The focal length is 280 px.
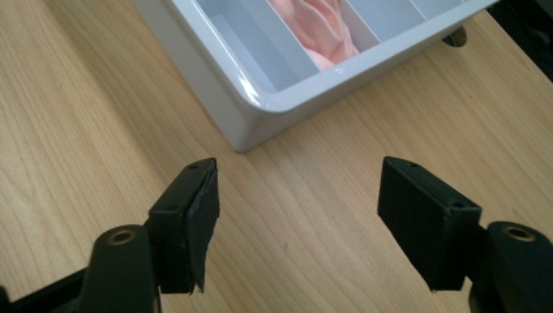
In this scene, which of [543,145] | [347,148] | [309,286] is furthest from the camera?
[543,145]

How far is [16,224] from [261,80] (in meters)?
0.170

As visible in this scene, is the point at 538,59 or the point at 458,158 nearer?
the point at 458,158

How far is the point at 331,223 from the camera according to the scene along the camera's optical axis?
0.644 ft

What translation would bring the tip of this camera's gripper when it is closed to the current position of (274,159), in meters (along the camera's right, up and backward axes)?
(-0.010, 0.004, -0.088)

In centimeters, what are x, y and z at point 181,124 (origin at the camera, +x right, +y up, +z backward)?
(-6.3, 2.1, -19.0)

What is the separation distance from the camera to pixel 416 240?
3.06 inches

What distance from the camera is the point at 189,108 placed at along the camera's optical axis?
195 millimetres

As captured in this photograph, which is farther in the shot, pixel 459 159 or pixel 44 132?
pixel 459 159

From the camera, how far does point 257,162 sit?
0.196 metres

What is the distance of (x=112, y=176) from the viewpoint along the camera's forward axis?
0.167 metres

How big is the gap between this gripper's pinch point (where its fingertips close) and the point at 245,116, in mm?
55

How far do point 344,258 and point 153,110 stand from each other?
162mm

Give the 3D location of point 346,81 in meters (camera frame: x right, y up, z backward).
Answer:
(0.035, 0.037, -0.141)

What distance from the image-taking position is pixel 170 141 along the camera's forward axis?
184mm

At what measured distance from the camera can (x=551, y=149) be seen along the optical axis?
0.292m

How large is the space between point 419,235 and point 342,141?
0.150 metres

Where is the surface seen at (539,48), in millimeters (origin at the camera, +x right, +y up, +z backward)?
(1450, 592, -1556)

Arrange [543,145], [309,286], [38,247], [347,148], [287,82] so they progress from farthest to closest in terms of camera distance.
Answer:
[543,145] → [347,148] → [287,82] → [309,286] → [38,247]

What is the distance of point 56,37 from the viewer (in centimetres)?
18.6

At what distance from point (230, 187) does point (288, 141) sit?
0.055 metres

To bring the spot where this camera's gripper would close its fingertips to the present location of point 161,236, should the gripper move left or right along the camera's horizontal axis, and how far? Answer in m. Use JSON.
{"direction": "left", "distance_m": 0.036}

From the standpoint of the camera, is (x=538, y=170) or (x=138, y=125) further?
(x=538, y=170)

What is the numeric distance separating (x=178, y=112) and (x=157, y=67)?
0.125 feet

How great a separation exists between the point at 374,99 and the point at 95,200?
0.722 ft

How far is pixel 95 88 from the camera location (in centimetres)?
18.2

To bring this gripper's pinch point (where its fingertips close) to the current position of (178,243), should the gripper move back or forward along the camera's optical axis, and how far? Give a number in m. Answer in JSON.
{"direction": "back", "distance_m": 0.046}
